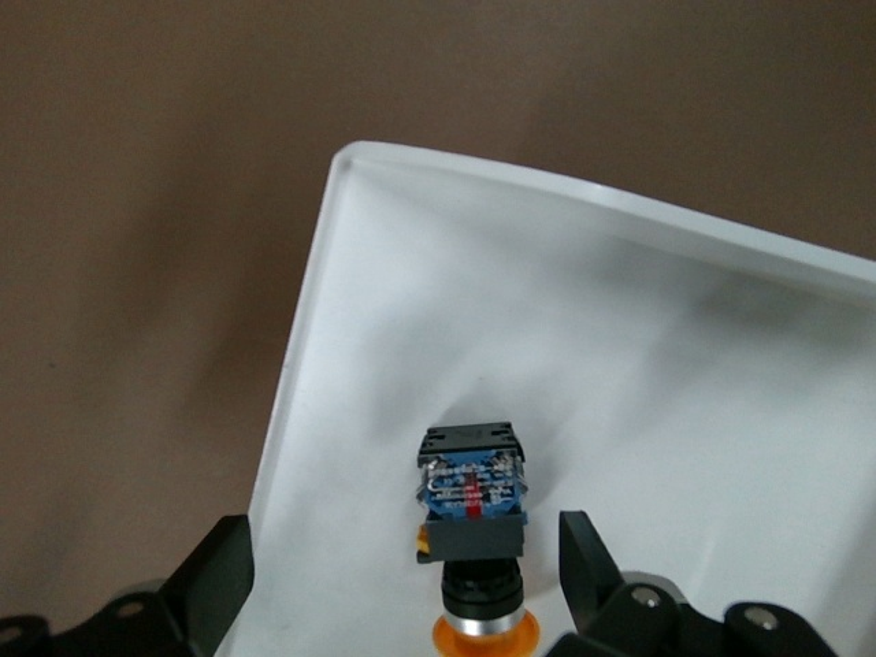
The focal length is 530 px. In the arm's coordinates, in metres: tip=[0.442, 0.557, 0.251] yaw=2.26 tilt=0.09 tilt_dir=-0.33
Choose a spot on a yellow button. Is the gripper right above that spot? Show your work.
Yellow button: at (472, 526)
Spot straight below the gripper: (422, 460)
Offset right in the picture ≈ 0.020 m
Offset up in the picture ≈ -0.019 m
Picture right, in the arm's axes = (cos(yaw), sin(yaw)) = (cos(2.26), sin(2.26)) = (-0.636, 0.772)
Picture up, in the arm's axes = (-sin(yaw), cos(yaw)) = (-0.772, -0.636)
Move = offset right · picture right + offset up · picture up = 0.020 · (-0.636, 0.772) + (-0.019) · (-0.772, -0.636) = (0.002, 0.028) m
New position = tip + move = (0.442, 0.557) + (0.002, 0.028) = (0.444, 0.585) m
Length of the move = √(0.002² + 0.028²) = 0.028 m
Lined up (within 0.02 m)? 0.028 ≥ 0.02, so no
